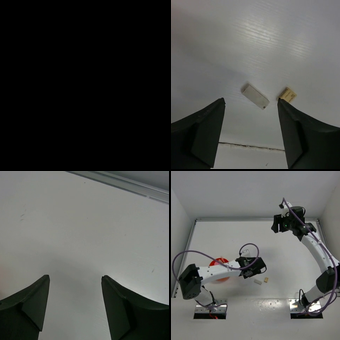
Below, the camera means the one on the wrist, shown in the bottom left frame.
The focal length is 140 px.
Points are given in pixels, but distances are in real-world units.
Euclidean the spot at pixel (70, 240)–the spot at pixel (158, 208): 29.6 centimeters.
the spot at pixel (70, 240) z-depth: 45.2 centimeters.
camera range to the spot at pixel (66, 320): 40.8 centimeters.
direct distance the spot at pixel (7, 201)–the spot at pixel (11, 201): 1.6 centimeters.
